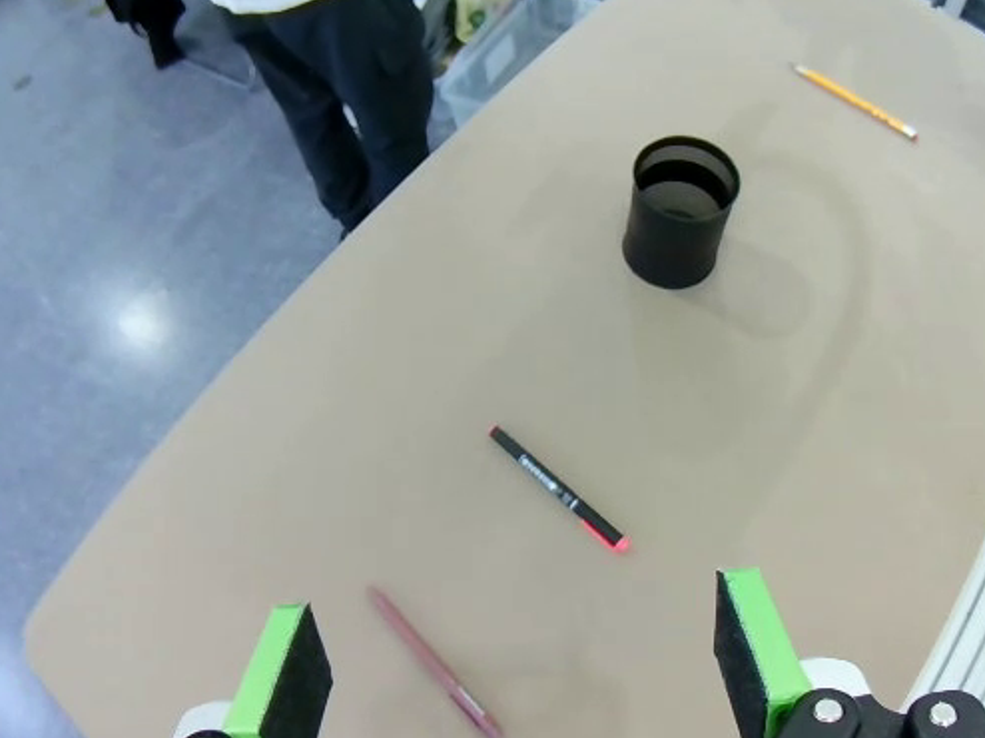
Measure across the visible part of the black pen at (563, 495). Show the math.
True size: about 13.5 cm
Opposite edges: (489, 431), (625, 549)
Apparent size = sqrt((625 - 489)^2 + (549 - 431)^2) = 180 px
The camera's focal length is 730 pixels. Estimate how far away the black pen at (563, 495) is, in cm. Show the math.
Depth = focal length * true size / apparent size = 730 * 13.5 / 180 = 54.8 cm
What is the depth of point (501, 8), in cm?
186.6
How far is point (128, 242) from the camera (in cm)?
182.9
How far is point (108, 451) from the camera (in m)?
1.596
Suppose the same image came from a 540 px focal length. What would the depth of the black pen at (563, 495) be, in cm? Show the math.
Depth = focal length * true size / apparent size = 540 * 13.5 / 180 = 40.5 cm
